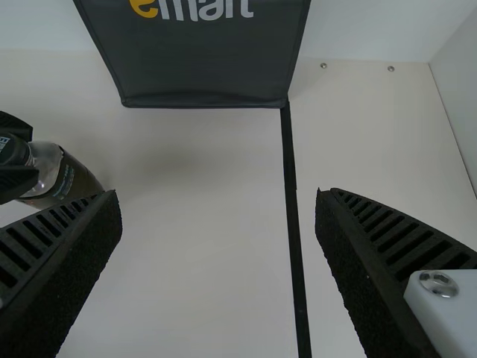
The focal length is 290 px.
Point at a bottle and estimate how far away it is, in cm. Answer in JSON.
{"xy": [42, 175], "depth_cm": 30.4}
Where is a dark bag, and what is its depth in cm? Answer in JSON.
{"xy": [174, 54], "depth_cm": 41.4}
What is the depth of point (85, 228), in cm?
8.8
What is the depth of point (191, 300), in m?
0.393
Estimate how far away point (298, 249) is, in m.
0.429
